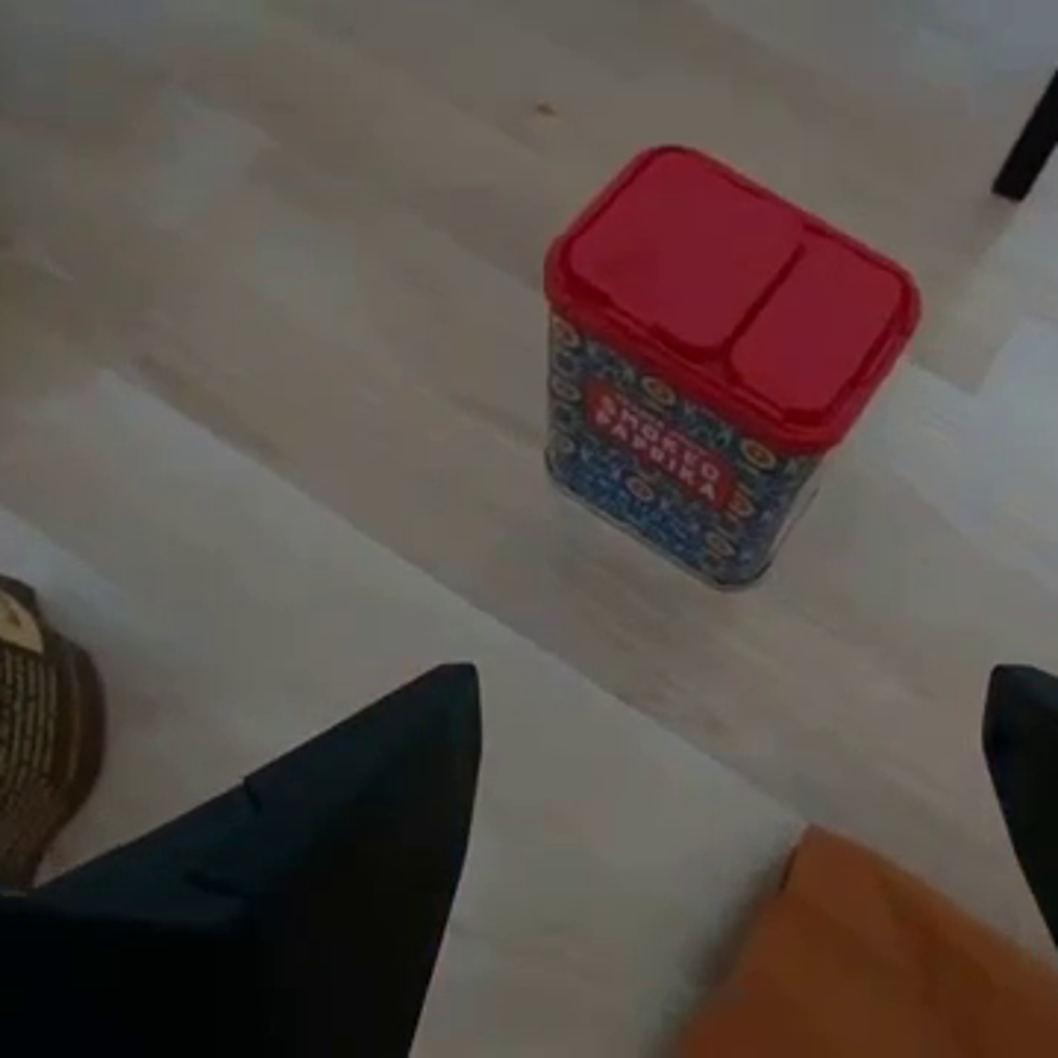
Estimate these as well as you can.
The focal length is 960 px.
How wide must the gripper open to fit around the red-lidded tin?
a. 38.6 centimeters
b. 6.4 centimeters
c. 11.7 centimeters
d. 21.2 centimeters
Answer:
b
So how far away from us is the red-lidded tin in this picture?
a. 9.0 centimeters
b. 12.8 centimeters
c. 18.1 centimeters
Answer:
c
